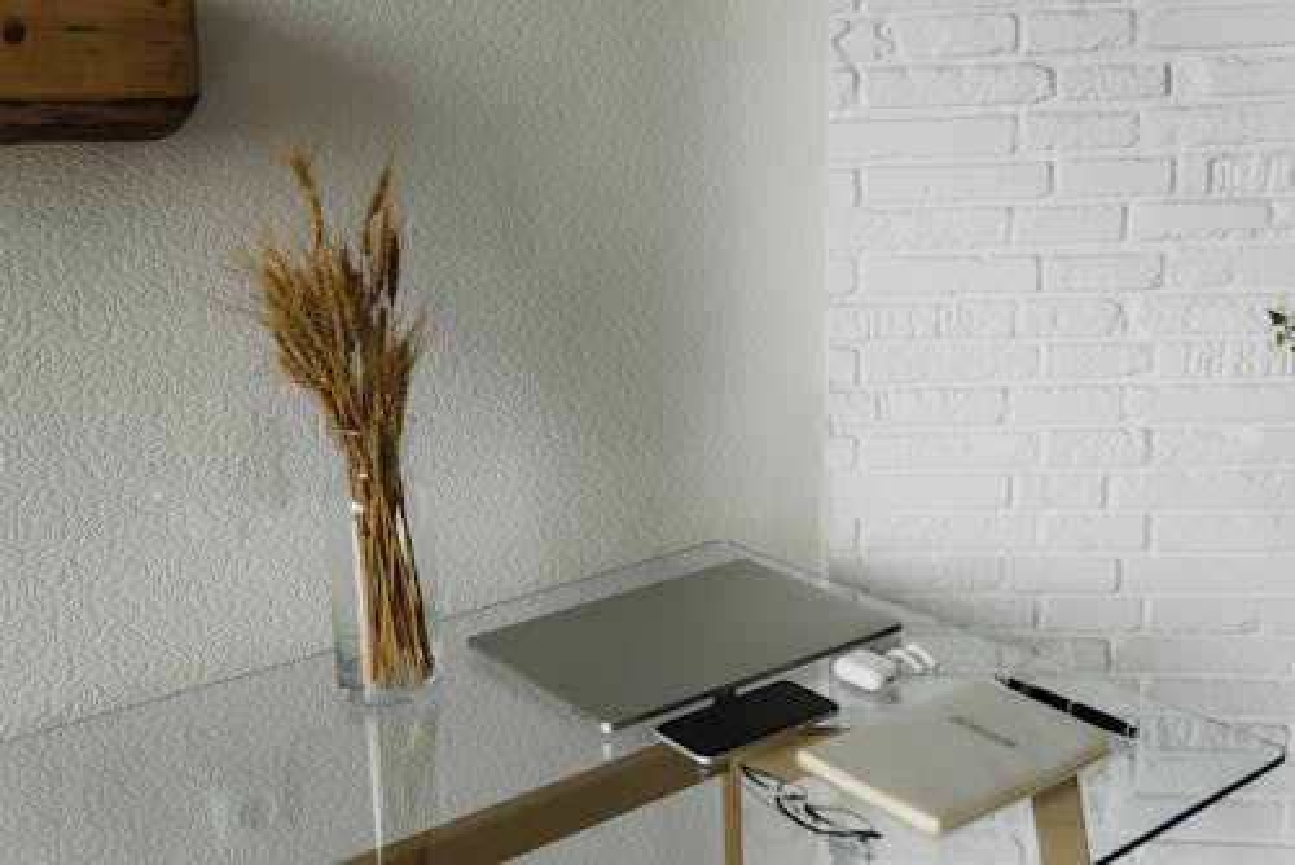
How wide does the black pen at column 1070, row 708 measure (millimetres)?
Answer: 11 millimetres
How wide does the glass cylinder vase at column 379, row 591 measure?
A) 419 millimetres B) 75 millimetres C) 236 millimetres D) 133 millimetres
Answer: B)
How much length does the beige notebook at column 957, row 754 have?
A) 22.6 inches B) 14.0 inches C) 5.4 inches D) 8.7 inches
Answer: D)
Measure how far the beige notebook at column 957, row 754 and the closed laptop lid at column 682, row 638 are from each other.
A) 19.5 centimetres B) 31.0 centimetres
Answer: B)
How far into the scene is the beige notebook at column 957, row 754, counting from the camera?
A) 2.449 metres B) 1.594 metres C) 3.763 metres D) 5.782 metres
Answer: B)
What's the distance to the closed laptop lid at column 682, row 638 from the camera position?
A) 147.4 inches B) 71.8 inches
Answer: B)
